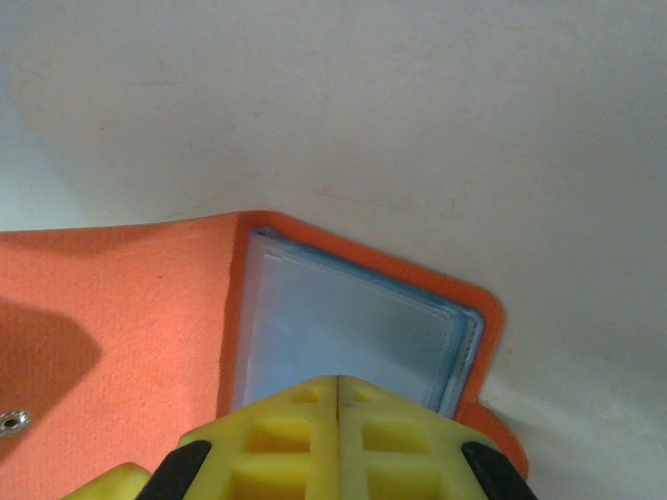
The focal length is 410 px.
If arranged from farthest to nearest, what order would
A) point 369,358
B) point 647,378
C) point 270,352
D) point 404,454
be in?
point 270,352 > point 369,358 > point 647,378 > point 404,454

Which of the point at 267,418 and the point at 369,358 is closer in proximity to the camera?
the point at 267,418

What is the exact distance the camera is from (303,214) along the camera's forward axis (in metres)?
0.119

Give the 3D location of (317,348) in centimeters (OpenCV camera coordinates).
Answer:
(-0.4, 3.0, 12.5)

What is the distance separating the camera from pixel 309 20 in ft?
0.340

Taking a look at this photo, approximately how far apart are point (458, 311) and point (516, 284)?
15 millimetres

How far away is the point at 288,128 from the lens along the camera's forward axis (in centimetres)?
11.5

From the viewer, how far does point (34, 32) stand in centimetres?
17.1

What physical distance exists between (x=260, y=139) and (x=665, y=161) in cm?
9.6

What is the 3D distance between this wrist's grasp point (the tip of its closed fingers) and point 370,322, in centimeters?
2.5

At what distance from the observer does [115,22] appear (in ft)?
0.469

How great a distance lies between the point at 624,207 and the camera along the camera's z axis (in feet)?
0.256

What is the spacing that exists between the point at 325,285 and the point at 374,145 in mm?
42

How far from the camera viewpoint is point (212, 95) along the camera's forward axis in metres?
0.127

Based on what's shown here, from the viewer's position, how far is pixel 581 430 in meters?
0.092

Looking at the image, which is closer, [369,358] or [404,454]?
[404,454]

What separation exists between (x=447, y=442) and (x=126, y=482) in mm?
71

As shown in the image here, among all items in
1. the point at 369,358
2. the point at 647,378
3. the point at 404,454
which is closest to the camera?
the point at 404,454

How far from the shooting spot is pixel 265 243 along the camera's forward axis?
127mm

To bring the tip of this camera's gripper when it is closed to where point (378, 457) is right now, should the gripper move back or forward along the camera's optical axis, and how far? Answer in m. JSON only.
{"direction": "back", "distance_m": 0.033}

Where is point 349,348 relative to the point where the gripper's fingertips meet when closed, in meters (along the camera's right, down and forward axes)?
(0.004, -0.005, 0.024)

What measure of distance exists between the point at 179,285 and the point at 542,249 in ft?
0.355

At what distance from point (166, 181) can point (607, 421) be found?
14.8 centimetres

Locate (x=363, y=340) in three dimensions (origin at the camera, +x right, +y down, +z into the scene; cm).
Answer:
(0.9, 2.5, 11.5)

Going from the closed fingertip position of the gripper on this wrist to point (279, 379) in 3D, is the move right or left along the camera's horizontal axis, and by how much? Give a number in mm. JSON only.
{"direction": "left", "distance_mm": 19}

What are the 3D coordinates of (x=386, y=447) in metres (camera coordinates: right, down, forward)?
(0.010, 0.036, 0.074)
